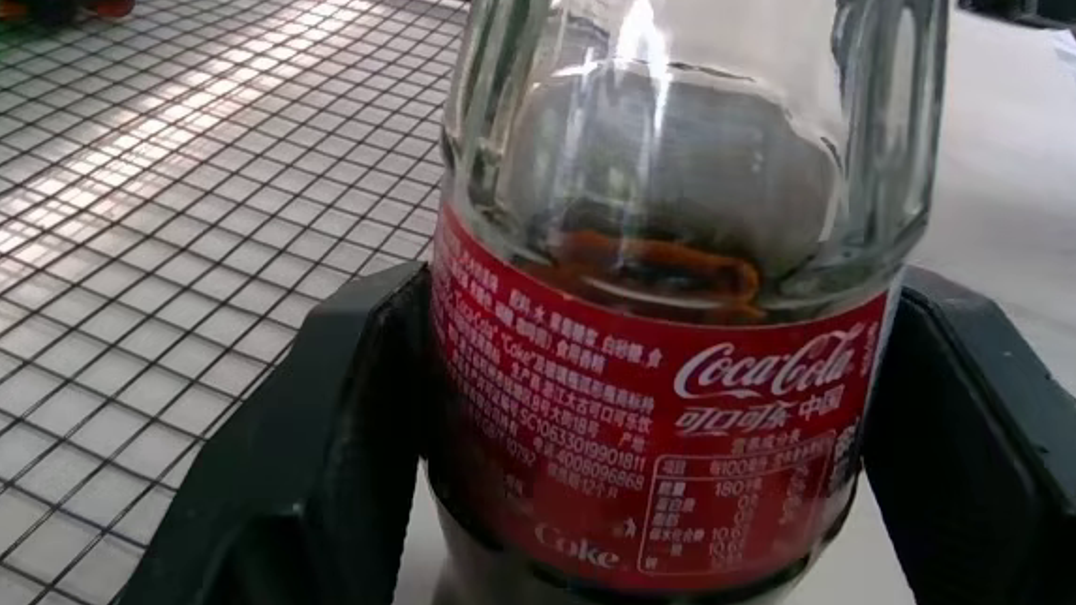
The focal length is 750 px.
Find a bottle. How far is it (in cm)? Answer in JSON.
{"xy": [594, 301], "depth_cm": 6.1}
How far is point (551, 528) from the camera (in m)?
0.068
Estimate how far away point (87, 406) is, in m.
0.175
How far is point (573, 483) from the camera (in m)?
0.066
